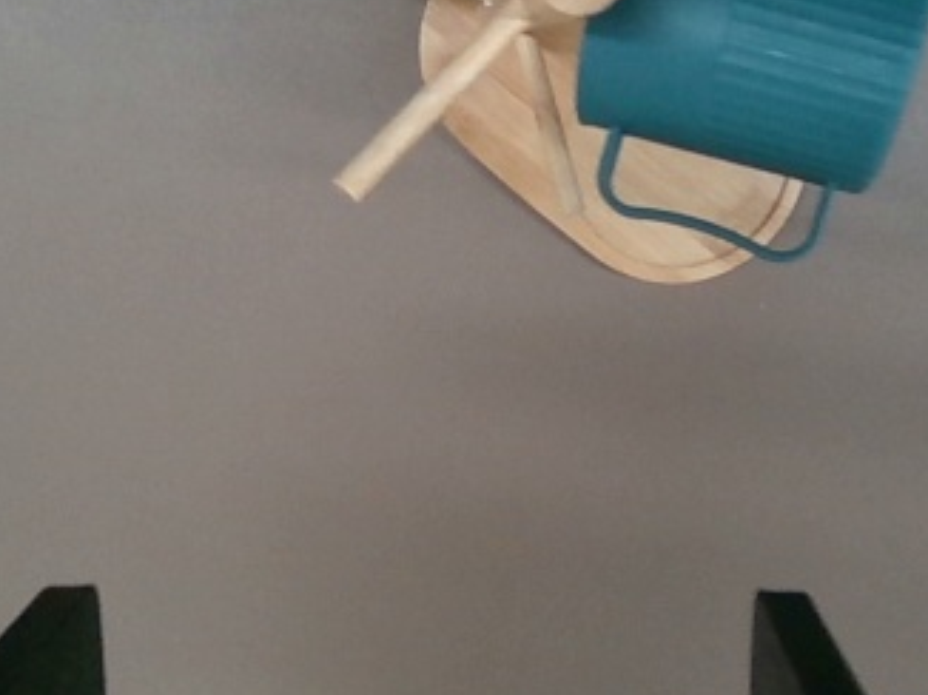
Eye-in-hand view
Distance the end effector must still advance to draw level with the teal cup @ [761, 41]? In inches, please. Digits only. 6.4
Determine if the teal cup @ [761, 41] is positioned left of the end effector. No.
